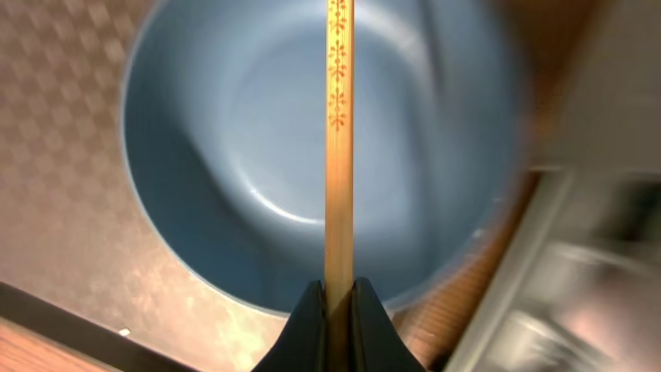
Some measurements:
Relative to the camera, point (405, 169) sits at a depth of 22 cm.
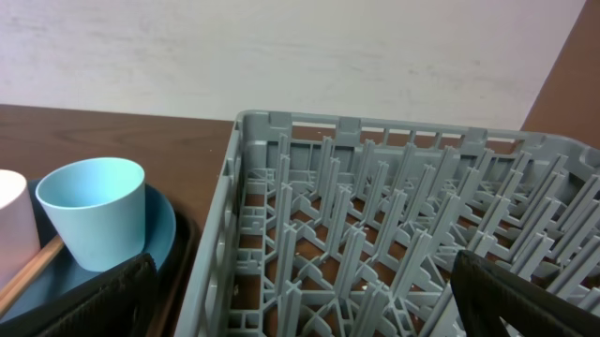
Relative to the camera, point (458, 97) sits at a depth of 62 cm.
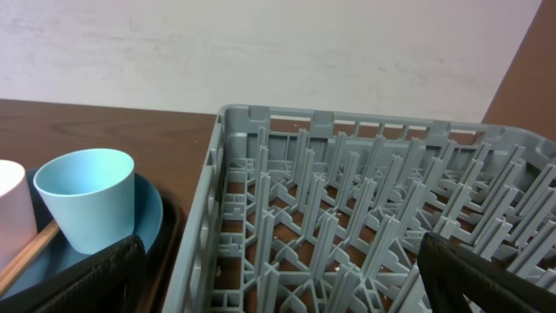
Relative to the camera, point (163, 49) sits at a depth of 54 cm.
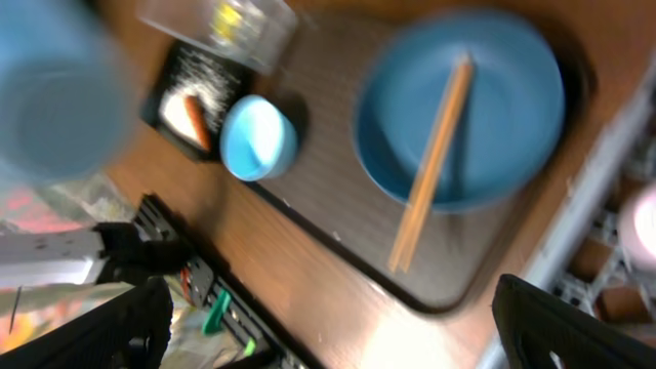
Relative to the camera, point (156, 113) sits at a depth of 74 cm.
